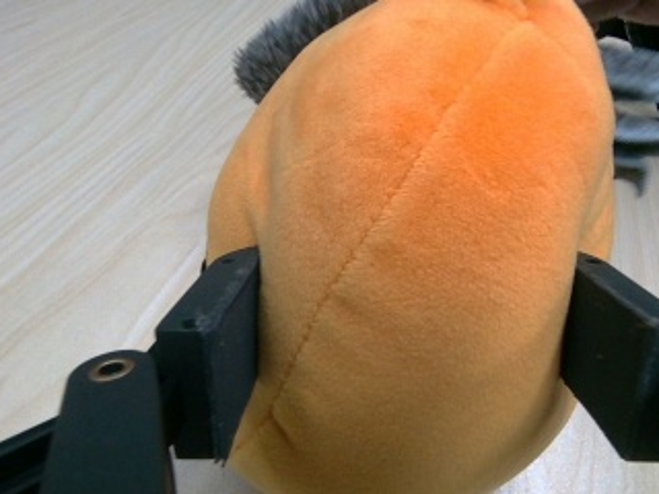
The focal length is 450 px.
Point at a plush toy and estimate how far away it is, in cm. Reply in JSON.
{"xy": [414, 186], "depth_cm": 7.1}
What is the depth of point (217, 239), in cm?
10.5
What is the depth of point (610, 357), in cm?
7.6
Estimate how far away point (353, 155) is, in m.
0.074
